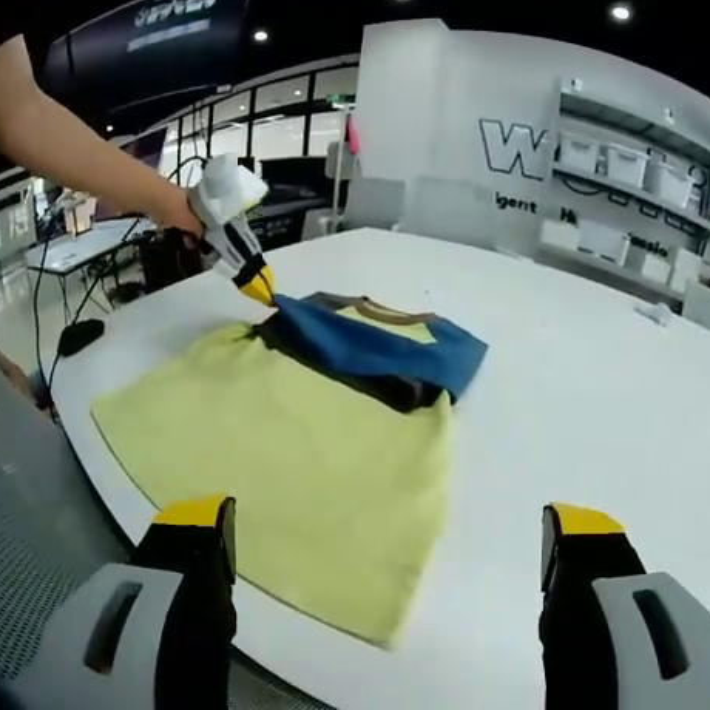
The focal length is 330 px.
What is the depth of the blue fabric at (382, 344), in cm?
40.7
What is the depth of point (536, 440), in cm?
28.9
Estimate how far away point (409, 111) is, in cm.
213.5
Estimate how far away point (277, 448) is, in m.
0.260
